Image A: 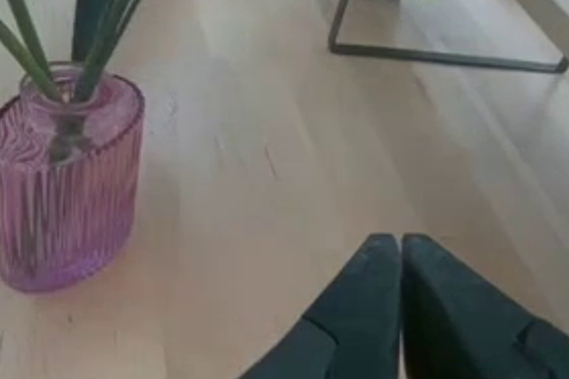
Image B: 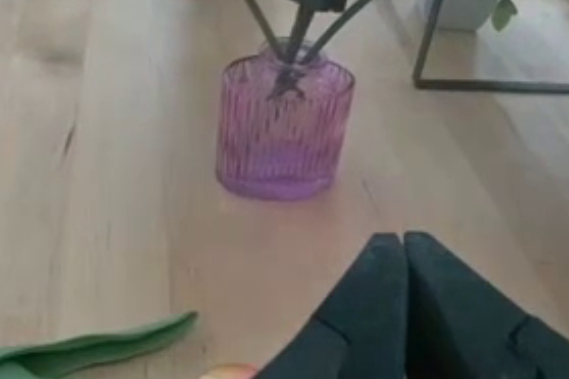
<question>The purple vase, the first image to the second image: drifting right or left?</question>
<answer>right</answer>
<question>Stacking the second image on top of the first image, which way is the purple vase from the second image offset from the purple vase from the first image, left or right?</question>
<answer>right</answer>
